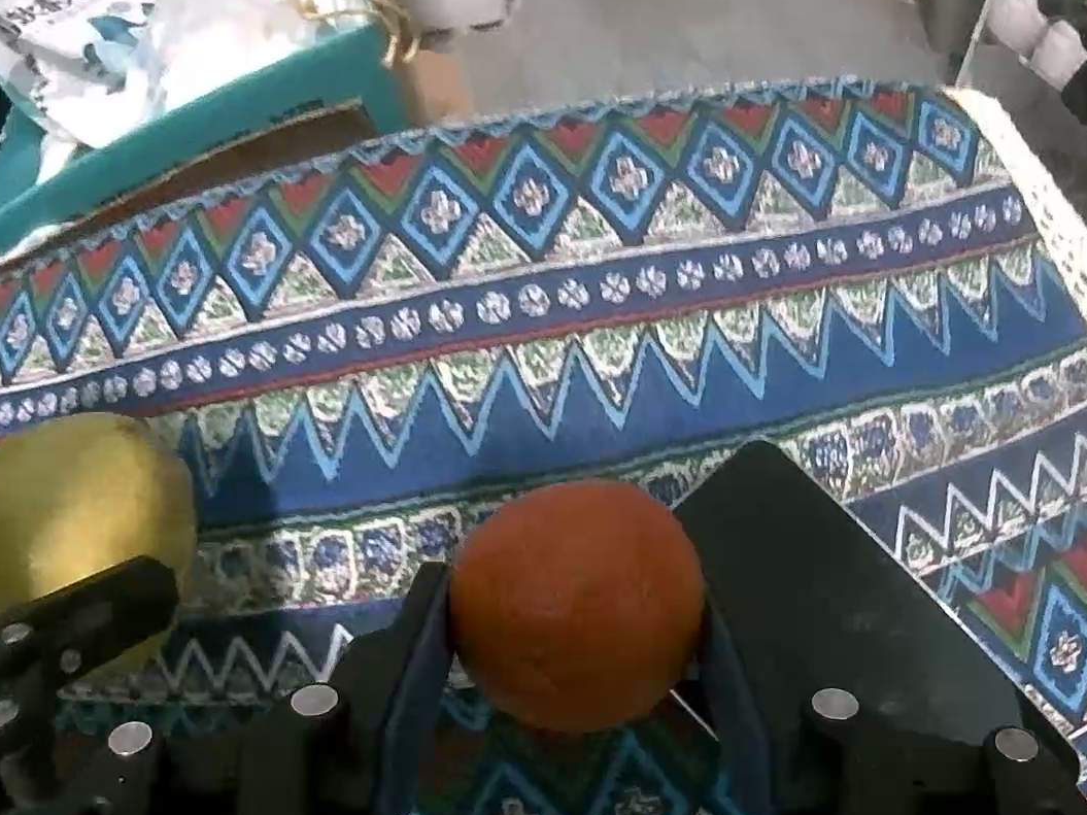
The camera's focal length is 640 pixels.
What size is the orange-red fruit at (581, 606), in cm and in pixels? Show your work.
Physical size ≈ 4.3 cm
Edge pixels: (451, 625), (701, 589)
Size in the image = √((701 − 451)² + (625 − 589)²) = 253 px
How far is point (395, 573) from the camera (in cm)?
18.6
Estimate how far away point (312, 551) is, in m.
0.19
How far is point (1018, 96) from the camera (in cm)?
67.2
